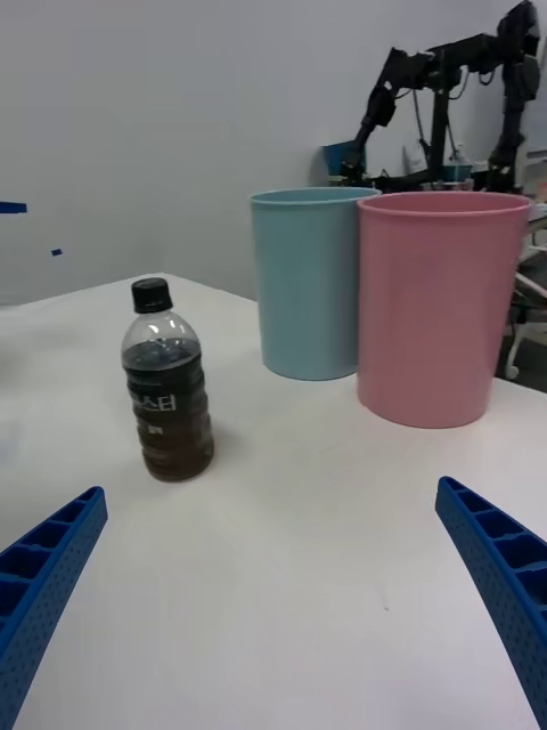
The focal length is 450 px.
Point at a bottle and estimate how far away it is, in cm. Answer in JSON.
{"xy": [168, 381], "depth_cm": 36.8}
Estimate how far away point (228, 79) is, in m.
1.655
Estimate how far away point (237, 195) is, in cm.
183.6
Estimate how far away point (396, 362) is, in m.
0.459
